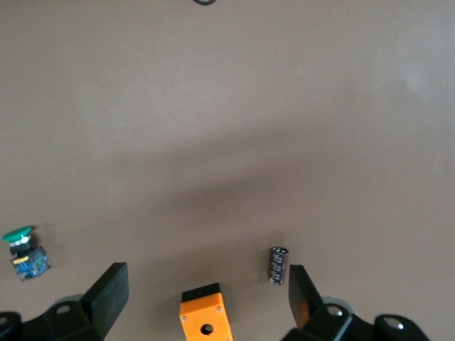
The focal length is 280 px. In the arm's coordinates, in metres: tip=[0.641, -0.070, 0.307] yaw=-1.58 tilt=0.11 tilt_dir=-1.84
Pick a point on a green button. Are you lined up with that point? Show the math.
Green button: at (15, 236)
Where the gripper would land: (201, 181)
Offset right in the image ≈ -0.285 m
Offset up in the image ≈ -0.073 m
Image right, in the arm's axes = (cos(yaw), sin(yaw)) = (cos(-1.58), sin(-1.58)) = (-0.009, -1.000)
Image up, in the arm's axes = (-sin(yaw), cos(yaw)) = (1.000, -0.009)
Move = offset right × image right + offset up × image up = -0.285 × (-0.009, -1.000) + (-0.073) × (1.000, -0.009) = (-0.070, 0.286) m
Goal = tip + move = (0.641, -0.070) + (-0.070, 0.286) = (0.571, 0.216) m
Distance to move = √((-0.070)² + 0.286²) = 0.294 m
Lined up (within 0.02 m)? 0.294 ≥ 0.02, so no
